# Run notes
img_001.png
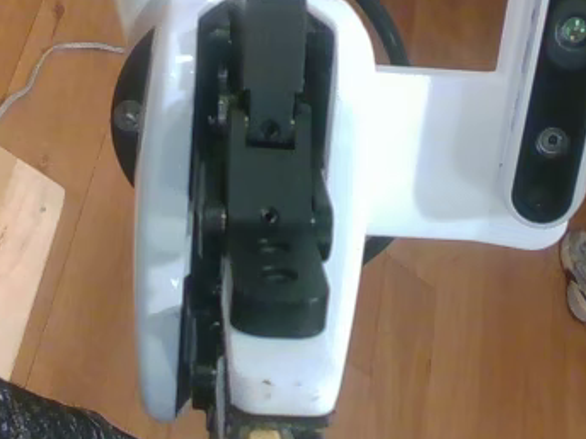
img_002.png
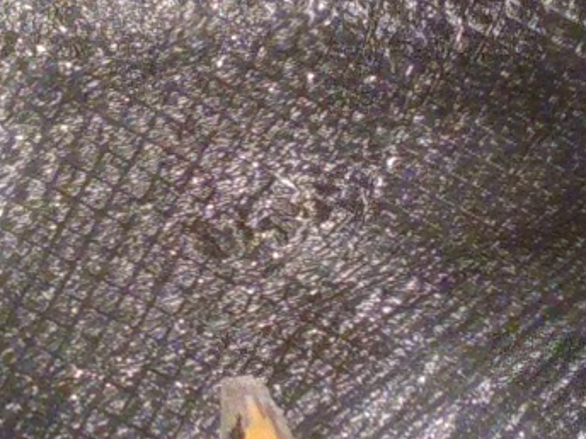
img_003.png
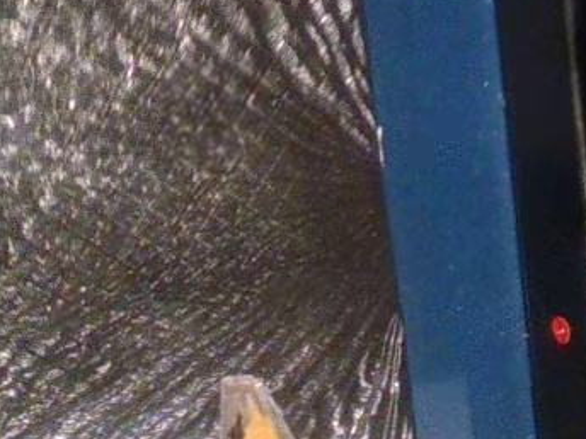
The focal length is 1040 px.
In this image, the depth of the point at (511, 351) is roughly 0.37 m.
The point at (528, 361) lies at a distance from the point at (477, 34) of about 0.12 m.
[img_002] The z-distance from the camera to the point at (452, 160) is 0.33 m.
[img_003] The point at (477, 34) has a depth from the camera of 0.36 m.
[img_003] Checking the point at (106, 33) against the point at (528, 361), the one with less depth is the point at (106, 33).
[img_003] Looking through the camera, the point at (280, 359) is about 0.33 m away.
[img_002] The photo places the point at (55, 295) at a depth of 0.32 m.
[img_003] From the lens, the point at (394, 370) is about 0.35 m away.
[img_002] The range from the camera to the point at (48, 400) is 0.32 m.
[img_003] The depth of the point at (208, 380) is 0.32 m.
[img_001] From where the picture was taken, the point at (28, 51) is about 1.79 m away.
